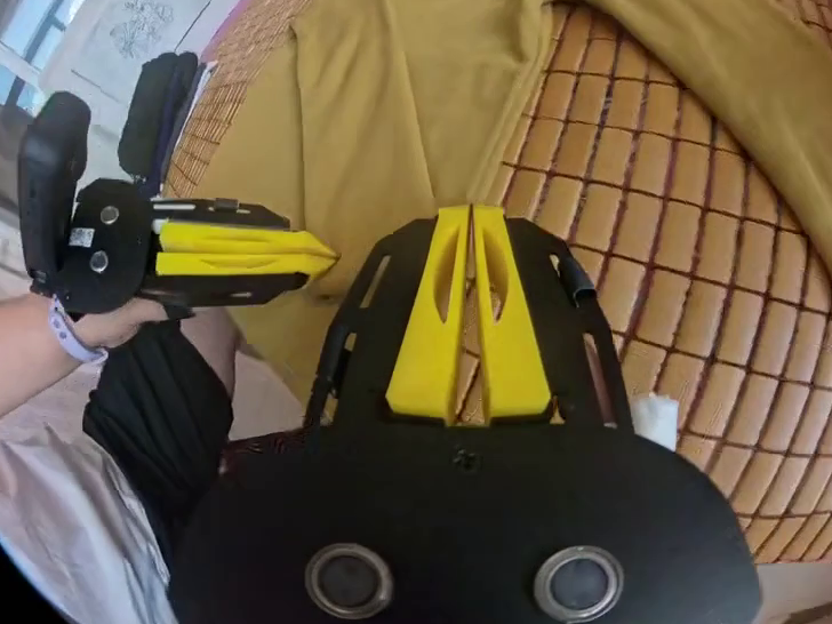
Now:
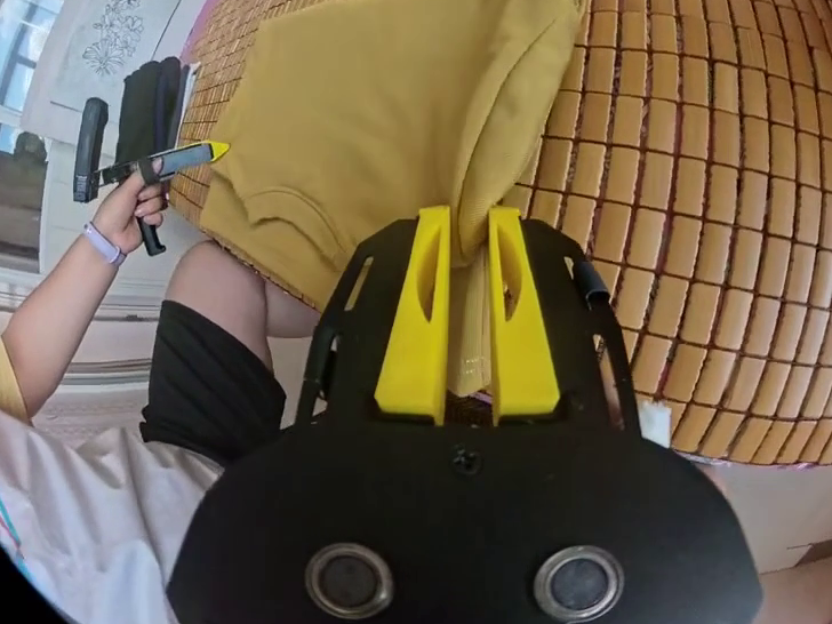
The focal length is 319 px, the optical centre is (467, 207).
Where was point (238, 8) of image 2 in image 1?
[262, 14]
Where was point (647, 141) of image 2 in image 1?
[638, 180]
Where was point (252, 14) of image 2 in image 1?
[272, 21]
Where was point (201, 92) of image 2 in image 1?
[212, 90]
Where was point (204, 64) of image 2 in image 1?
[220, 64]
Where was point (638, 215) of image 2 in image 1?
[619, 265]
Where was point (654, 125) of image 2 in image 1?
[648, 163]
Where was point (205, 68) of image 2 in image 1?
[220, 67]
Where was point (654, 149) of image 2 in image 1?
[645, 190]
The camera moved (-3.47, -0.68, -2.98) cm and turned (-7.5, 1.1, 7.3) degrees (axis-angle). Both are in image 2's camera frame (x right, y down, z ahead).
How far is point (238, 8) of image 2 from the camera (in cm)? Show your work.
Same point in image 1: (262, 14)
Lens distortion: too large to triangulate
Estimated depth ≈ 69.4 cm
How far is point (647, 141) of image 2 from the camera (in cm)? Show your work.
Same point in image 1: (638, 180)
Lens distortion: too large to triangulate
Estimated depth ≈ 23.5 cm
